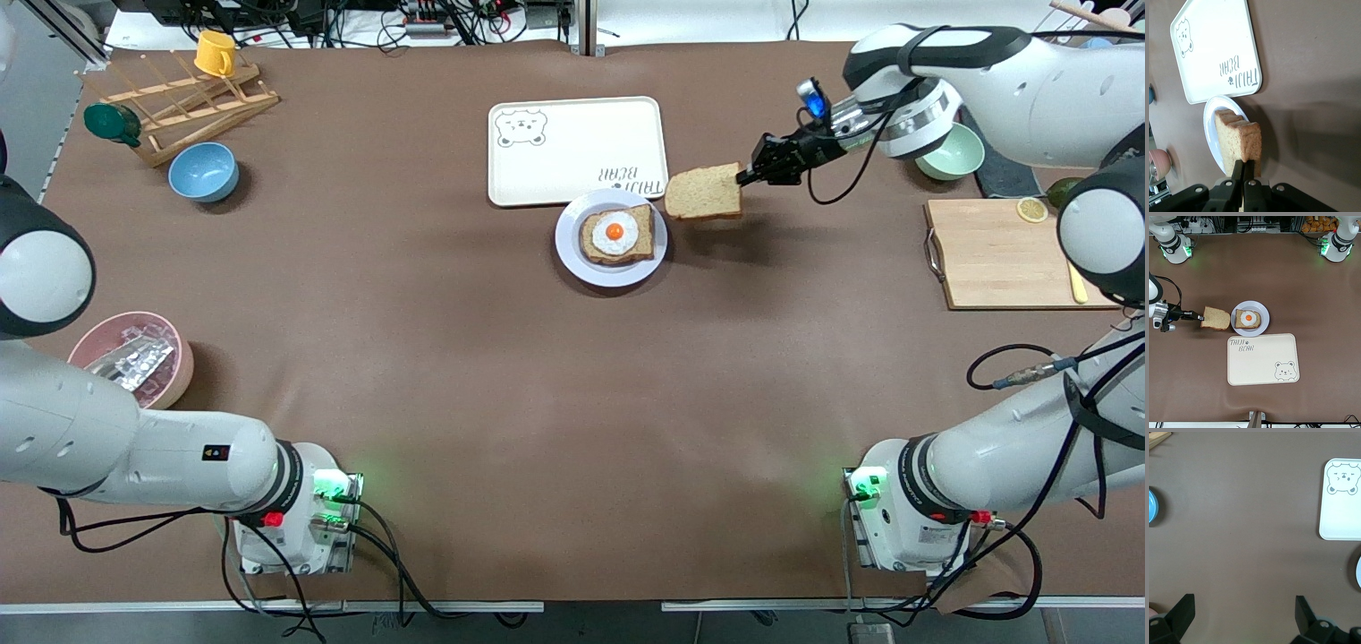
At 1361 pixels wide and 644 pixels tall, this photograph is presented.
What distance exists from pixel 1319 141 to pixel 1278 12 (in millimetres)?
210

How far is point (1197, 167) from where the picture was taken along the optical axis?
0.725 metres

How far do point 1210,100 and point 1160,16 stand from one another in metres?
0.476

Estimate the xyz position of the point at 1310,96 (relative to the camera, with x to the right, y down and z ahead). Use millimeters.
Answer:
(83, -15, 257)

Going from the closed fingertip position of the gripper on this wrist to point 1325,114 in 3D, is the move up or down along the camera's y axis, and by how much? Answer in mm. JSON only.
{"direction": "up", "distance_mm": 48}

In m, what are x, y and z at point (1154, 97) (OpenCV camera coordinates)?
(-0.611, -0.052, 1.038)

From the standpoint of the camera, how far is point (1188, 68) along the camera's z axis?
1.806 ft

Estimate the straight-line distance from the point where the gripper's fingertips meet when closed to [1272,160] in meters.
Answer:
0.201

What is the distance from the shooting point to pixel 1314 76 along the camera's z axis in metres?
0.244

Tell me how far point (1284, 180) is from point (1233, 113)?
0.619 feet

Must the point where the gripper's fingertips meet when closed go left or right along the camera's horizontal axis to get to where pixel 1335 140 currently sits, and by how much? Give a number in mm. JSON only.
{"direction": "right", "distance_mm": 125}

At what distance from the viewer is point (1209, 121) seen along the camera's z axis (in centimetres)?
45.8

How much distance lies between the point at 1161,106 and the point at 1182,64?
47.5cm

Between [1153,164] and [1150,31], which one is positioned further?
[1153,164]

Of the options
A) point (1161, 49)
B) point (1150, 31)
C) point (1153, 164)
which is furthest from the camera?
point (1153, 164)

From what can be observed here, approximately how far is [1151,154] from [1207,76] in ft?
2.850

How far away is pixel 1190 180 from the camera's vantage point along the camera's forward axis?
856mm

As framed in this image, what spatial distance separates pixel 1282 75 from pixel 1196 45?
1.009ft

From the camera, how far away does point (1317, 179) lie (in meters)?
0.280

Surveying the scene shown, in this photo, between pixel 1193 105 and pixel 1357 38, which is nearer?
pixel 1357 38

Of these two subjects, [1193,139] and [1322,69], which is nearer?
[1322,69]

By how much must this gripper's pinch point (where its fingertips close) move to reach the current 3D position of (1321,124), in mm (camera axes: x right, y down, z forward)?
(108, -33, 90)

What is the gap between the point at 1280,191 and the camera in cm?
10.4

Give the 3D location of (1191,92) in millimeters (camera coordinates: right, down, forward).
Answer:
(-215, -45, 578)

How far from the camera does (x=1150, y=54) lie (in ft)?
2.855

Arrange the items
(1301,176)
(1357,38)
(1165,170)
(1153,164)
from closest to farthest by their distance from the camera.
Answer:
1. (1357,38)
2. (1301,176)
3. (1165,170)
4. (1153,164)

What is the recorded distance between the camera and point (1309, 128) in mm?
271
